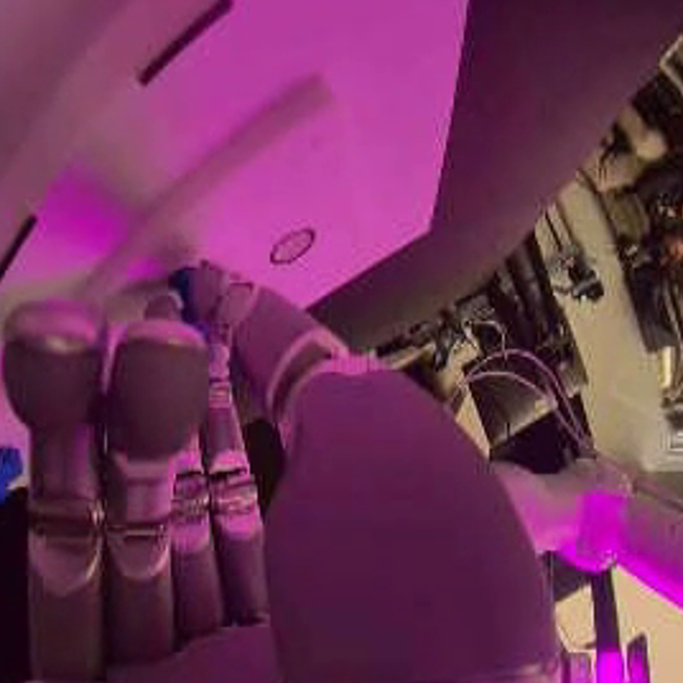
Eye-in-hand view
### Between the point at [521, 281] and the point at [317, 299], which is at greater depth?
point at [521, 281]

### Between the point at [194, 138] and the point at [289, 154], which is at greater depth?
point at [289, 154]

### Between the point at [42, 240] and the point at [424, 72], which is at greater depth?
point at [424, 72]

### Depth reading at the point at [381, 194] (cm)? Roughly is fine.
17

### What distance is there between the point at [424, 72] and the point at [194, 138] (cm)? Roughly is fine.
8

